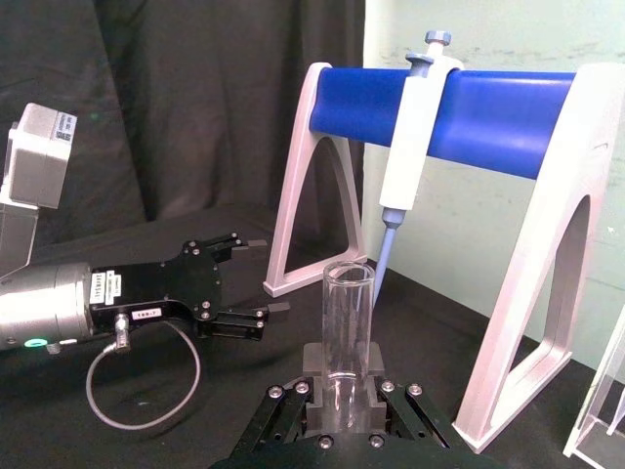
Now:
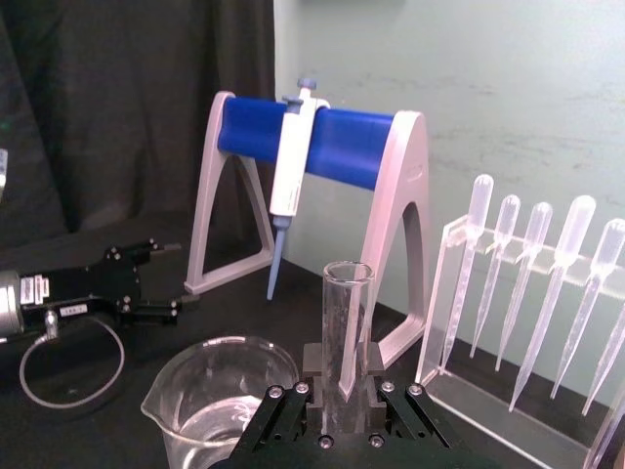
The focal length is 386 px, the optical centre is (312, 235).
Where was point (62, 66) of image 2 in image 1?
[147, 47]
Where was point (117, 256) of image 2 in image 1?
[196, 251]
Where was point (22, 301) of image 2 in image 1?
[92, 300]
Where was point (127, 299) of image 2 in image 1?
[206, 305]
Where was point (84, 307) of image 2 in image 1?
[158, 311]
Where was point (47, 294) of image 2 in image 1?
[118, 293]
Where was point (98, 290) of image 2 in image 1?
[174, 292]
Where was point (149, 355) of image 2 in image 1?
[226, 366]
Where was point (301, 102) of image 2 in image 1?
[430, 61]
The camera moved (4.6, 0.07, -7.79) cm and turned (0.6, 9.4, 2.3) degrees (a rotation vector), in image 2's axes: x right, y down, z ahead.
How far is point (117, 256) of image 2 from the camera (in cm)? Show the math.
Match in image 1: (196, 251)
Lens distortion: small
With the camera's turn undone = (196, 251) rotated by (-0.6, -9.4, -2.3) degrees = (124, 263)
Disparity in x = 124 - 117 = 7 px, too small to triangulate
Depth ~ 39.6 cm
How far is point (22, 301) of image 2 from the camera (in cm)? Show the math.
Match in image 1: (92, 300)
Lens distortion: small
With the camera's turn undone = (92, 300) rotated by (-0.6, -9.4, -2.3) degrees = (1, 323)
Disparity in y = 323 - 301 = 22 px
Pixels from centre = 323 - 235 = 88 px
Depth = (focal length * move down - pixels from centre * move ahead) / disparity = (386 * 0.07 - 88 * (-7.79)) / 22 = (27.02 - (-685.52)) / 22 = 712.54 / 22 = 32.4 cm
